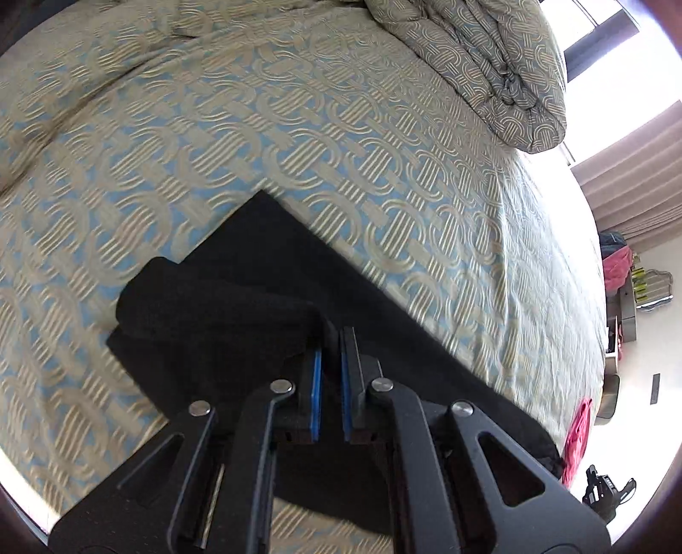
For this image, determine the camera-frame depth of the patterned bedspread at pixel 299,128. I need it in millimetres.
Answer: 264 mm
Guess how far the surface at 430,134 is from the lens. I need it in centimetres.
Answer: 36.0 cm
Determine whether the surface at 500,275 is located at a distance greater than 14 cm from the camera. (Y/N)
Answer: Y
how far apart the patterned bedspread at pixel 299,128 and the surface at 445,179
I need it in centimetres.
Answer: 21.9 cm
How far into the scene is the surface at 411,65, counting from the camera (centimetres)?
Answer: 42.0 cm
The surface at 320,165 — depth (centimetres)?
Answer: 26.2 cm
